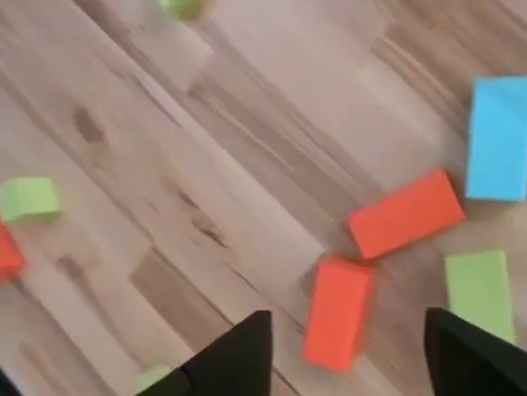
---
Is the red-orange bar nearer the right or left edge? right
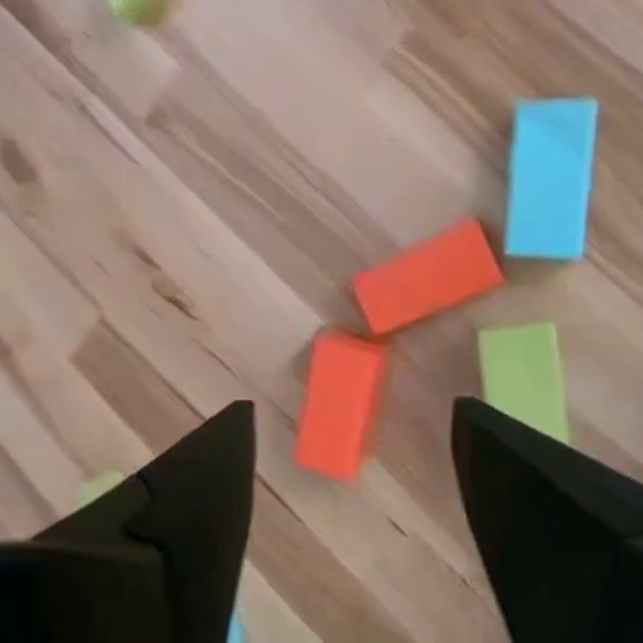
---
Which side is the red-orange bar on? right
